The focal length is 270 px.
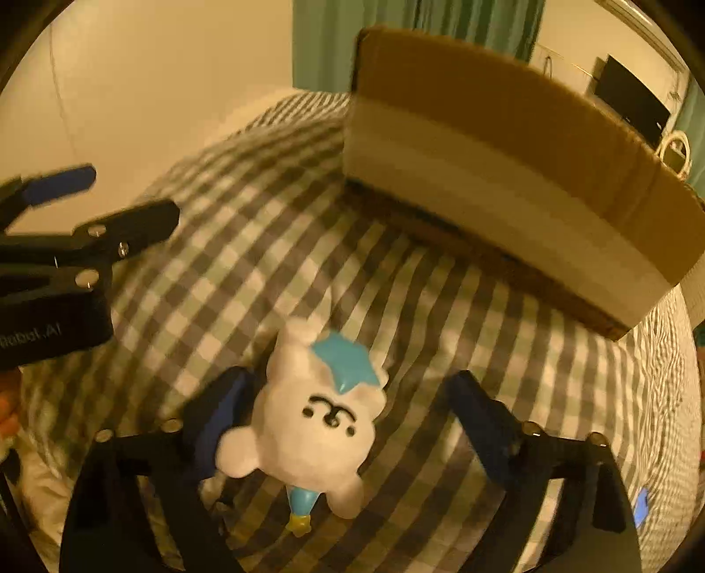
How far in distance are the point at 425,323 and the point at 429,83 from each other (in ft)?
0.349

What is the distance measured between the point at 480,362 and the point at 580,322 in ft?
0.232

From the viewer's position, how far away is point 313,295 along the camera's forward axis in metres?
0.133

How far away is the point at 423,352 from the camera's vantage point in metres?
0.117

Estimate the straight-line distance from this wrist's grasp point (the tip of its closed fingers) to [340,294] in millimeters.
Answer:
39

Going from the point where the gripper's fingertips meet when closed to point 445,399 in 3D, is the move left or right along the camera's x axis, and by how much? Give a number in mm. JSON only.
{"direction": "right", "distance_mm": 38}

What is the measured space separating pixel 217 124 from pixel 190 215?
25.35 inches

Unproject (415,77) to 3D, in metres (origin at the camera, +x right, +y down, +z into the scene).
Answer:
(0.025, -0.088, 0.081)

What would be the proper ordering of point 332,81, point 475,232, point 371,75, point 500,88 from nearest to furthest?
point 500,88 → point 371,75 → point 475,232 → point 332,81

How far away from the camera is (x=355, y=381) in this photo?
0.091m

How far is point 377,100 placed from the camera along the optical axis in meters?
0.097

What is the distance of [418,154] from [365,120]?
0.029 meters

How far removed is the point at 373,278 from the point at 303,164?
91mm

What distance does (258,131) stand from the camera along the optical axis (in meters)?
0.194

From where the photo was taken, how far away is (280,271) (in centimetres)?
12.9

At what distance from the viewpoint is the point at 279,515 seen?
0.080 metres

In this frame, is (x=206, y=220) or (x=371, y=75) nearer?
(x=371, y=75)

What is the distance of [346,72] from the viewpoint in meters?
1.014

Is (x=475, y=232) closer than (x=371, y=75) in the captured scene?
No

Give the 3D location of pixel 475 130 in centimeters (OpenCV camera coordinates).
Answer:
(4.9, -6.5, 8.5)

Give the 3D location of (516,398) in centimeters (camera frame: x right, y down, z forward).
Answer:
(7.2, 4.5, 9.8)

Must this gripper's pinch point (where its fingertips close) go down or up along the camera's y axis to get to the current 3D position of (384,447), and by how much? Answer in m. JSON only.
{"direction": "down", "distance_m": 0.023}

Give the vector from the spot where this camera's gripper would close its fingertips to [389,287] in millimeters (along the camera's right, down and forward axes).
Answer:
(18, -41, 10)

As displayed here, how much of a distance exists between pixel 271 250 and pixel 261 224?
17 mm

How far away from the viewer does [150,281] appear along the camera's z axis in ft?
0.351

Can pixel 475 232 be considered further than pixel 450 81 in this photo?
Yes

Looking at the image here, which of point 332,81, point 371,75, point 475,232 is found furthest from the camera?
point 332,81
